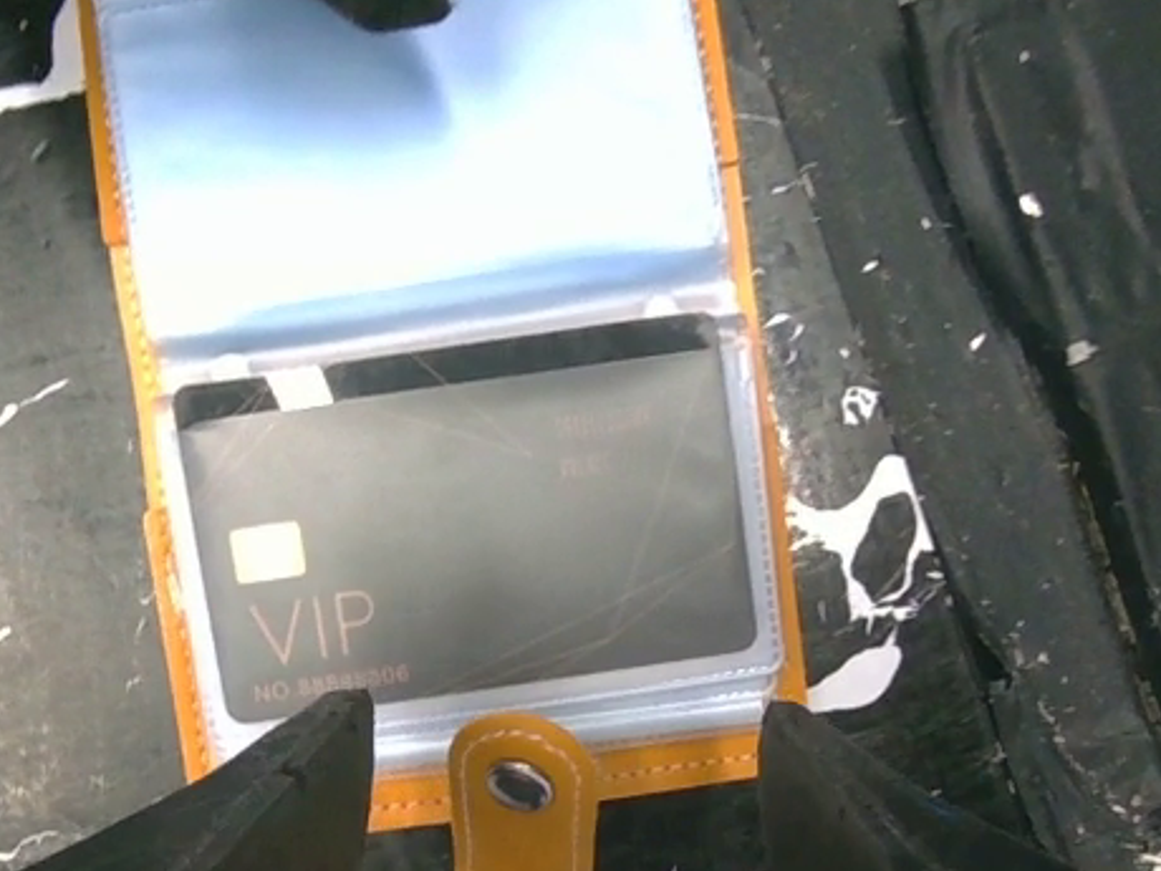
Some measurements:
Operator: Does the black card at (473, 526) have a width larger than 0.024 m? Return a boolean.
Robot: true
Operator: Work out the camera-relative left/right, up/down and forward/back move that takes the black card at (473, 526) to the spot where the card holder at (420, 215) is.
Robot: left 0.009 m, up 0.050 m, forward 0.000 m
